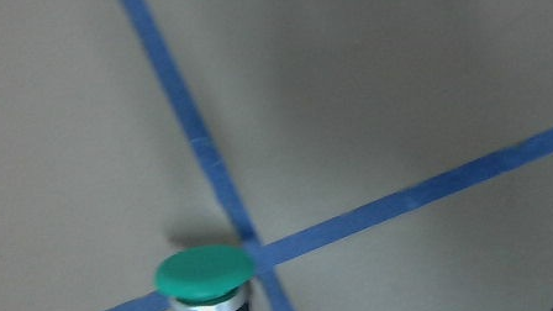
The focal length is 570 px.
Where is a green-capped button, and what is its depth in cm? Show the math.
Location: (203, 274)
Edges: (156, 274), (252, 274)
Size in the image = 252 - 156 = 96 px
Real size ≈ 3.9 cm
Distance from the camera = focal length × real size / size in the image = 570 × 3.9 / 96 = 23.2 cm
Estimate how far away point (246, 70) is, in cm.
24.0
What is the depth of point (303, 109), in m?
0.241
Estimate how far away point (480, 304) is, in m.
0.248
